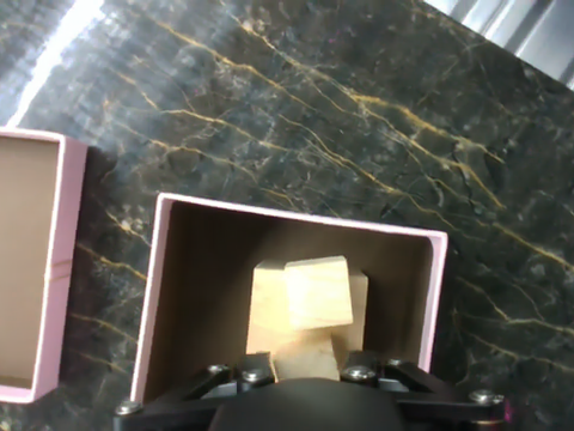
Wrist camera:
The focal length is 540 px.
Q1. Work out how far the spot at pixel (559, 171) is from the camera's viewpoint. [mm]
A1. 331 millimetres

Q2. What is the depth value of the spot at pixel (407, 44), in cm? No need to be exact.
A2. 34 centimetres

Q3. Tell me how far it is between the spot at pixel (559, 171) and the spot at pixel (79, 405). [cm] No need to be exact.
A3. 33 centimetres

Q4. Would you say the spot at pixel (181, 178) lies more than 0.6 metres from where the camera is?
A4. No

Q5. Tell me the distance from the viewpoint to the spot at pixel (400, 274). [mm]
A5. 335 millimetres

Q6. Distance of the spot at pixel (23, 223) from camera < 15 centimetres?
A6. No

